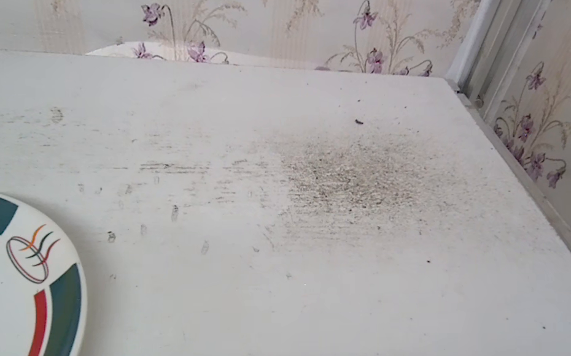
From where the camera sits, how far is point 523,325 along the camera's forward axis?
223 mm

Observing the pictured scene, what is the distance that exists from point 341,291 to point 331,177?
97 millimetres

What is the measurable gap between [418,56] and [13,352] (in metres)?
0.453

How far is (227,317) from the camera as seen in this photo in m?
0.206

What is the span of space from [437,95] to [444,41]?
0.093m

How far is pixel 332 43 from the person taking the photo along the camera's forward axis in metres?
0.461

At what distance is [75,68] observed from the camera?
1.231 ft

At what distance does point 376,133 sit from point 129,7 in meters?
0.259

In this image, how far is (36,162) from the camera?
0.279 metres

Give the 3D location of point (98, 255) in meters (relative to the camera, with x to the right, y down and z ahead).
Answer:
(-0.104, 0.041, 0.227)

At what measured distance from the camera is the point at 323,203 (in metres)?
0.281

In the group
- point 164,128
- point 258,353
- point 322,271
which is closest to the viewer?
point 258,353

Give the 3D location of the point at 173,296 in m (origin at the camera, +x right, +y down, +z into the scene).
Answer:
(-0.059, 0.059, 0.212)

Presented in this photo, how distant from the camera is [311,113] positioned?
1.200 ft

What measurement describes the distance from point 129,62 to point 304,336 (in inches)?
11.72

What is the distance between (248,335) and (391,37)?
366 mm

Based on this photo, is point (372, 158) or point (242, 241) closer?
point (242, 241)

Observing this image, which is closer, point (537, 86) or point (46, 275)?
point (46, 275)

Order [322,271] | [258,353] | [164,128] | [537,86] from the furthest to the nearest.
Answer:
[537,86], [164,128], [322,271], [258,353]

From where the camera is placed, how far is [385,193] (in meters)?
0.296

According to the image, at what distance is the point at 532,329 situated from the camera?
221 mm

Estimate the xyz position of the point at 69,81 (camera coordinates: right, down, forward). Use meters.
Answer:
(-0.179, -0.072, 0.360)

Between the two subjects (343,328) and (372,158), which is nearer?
(343,328)
